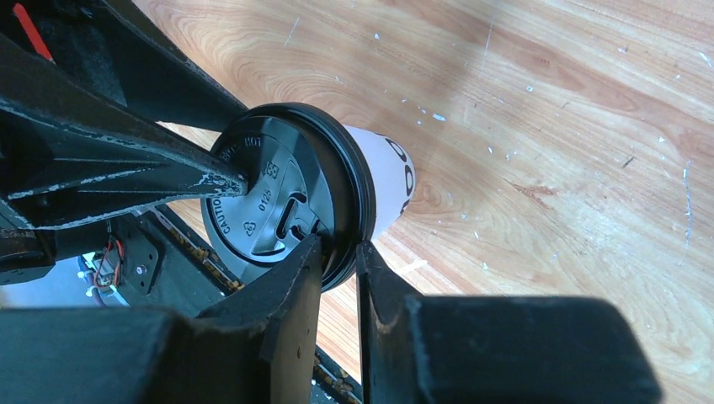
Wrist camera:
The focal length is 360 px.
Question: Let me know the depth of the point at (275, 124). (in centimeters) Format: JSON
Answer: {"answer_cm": 14.7}

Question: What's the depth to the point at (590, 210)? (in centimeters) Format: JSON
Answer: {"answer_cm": 20.1}

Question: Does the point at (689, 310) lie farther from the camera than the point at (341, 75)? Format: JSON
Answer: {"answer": false}

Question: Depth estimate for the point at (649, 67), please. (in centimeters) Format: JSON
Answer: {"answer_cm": 18.0}

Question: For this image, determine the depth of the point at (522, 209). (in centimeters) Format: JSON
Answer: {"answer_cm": 21.8}

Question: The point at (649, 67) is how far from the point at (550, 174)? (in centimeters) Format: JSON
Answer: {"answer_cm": 6.9}

